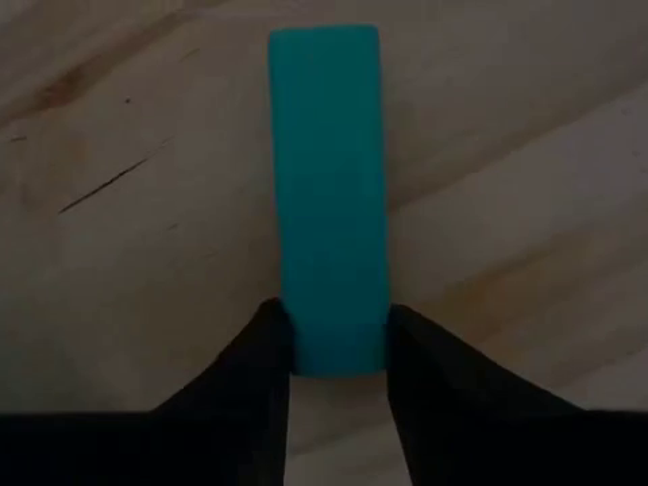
Find a cyan block. Give the pixel, then the depth in cm. Format: JSON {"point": [324, 189], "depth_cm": 9.6}
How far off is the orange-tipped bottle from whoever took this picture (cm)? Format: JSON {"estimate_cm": null}
Quick check: how far is the surface at (x=532, y=371) from the surface at (x=119, y=250) (cm)? Format: JSON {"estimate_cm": 10.8}
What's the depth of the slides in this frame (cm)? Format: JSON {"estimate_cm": null}
